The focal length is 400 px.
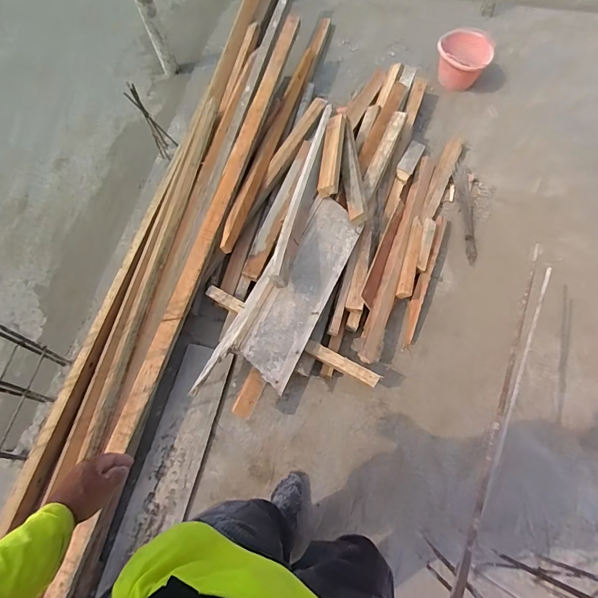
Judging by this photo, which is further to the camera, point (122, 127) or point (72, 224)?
point (122, 127)

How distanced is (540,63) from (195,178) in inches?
74.37

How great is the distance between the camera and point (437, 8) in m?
2.133

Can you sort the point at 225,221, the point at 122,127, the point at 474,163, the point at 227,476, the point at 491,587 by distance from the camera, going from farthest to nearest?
the point at 122,127 > the point at 474,163 > the point at 225,221 > the point at 227,476 > the point at 491,587

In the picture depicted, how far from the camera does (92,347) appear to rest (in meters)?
1.353

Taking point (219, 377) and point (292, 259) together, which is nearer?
point (292, 259)

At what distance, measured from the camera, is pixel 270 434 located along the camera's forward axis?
132.1 cm

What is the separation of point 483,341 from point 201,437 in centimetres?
101.3

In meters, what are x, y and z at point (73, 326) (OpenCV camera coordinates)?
(-0.915, 0.112, 1.623)

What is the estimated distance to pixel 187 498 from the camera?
125.0 cm

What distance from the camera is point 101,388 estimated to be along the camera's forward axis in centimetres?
131.8

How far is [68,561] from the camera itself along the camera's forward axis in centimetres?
106.2

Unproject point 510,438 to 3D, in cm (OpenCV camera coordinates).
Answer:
(68.7, 45.2, 129.7)

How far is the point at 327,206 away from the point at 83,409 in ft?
3.449

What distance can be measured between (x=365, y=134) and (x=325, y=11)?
1082 millimetres

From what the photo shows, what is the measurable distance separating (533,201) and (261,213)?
115.8 centimetres

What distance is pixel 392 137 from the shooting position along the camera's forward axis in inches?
63.10

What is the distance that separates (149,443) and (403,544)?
2.758 feet

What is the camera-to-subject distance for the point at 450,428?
4.450 feet

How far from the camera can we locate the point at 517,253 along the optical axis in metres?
1.589

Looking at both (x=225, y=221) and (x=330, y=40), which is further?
(x=330, y=40)

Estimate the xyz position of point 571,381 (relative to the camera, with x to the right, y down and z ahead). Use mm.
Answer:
(917, 277, 1342)

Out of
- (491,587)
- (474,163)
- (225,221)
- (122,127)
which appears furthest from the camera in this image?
(122,127)
